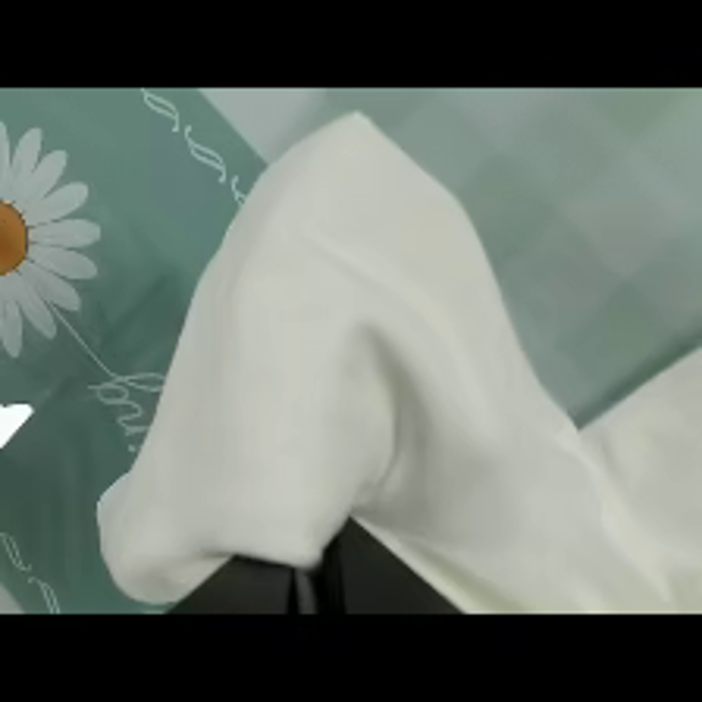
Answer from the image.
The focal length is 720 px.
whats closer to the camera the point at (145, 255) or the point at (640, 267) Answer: The point at (640, 267), it seems.
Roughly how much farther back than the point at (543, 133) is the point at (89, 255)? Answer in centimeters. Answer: 7.2 cm farther.
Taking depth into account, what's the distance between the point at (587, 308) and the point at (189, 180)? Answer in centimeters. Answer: Straight line: 19.9 cm.
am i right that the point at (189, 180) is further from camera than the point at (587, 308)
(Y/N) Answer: Y
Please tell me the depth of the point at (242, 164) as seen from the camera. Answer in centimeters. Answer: I'd estimate 35.1 cm.
